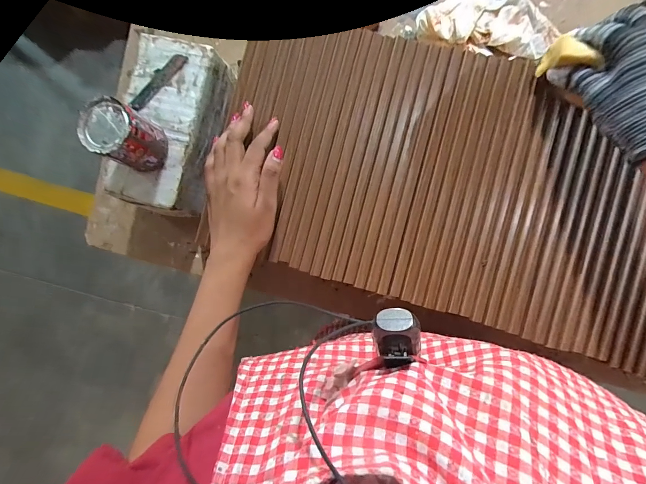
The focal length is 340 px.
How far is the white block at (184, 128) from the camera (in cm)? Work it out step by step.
Endpoints: (193, 42), (151, 207)
Physical span ≈ 23.8 cm
Span in pixels = √((193 - 151)² + (207 - 42)²) = 170 px
Depth = focal length × physical span / span in pixels = 340 × 23.8 / 170 = 47.6 cm
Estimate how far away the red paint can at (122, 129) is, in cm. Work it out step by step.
Endpoints: (78, 117), (168, 153)
Physical span ≈ 11.6 cm
Span in pixels = √((168 - 78)² + (153 - 117)²) = 97 px
Depth = focal length × physical span / span in pixels = 340 × 11.6 / 97 = 40.7 cm
